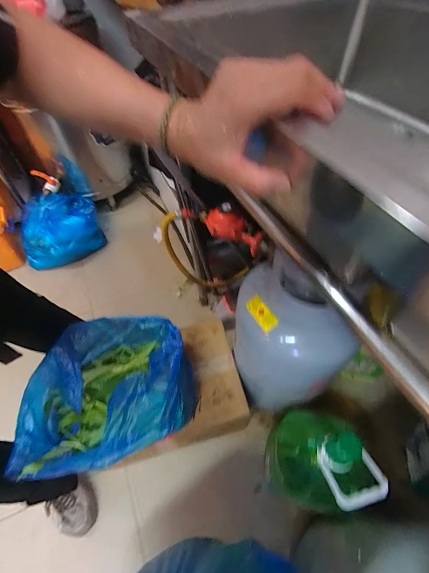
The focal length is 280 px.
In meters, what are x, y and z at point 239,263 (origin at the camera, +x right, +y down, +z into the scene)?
(0.096, -0.087, 1.049)

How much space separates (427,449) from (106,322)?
94.2cm

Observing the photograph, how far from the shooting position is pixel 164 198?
4.726 feet

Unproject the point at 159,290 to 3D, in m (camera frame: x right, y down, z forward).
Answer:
(-0.257, 0.021, 1.299)

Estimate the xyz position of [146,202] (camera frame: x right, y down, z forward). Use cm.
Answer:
(-33.6, -41.4, 137.3)

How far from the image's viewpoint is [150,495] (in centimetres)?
79.0

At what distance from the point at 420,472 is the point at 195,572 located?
0.69 metres

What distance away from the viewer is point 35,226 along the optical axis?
3.824 ft

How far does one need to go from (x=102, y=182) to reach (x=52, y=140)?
245 mm

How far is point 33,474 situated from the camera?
50.8 cm

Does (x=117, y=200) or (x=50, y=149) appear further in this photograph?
(x=117, y=200)

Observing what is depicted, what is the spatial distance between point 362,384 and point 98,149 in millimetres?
1410

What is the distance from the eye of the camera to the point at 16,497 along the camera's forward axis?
2.122 feet

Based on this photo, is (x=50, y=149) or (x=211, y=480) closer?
(x=211, y=480)

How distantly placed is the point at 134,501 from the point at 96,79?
37.53 inches

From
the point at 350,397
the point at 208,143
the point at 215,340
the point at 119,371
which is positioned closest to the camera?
the point at 208,143

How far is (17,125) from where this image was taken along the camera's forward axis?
1127 mm

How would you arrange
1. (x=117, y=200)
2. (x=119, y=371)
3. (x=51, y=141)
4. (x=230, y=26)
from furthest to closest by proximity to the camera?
1. (x=117, y=200)
2. (x=51, y=141)
3. (x=119, y=371)
4. (x=230, y=26)

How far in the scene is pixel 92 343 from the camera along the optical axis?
66.2 centimetres

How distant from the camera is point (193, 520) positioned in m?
0.75

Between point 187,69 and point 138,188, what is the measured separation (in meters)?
1.20

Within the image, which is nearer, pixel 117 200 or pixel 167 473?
pixel 167 473

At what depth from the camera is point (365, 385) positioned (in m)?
0.92
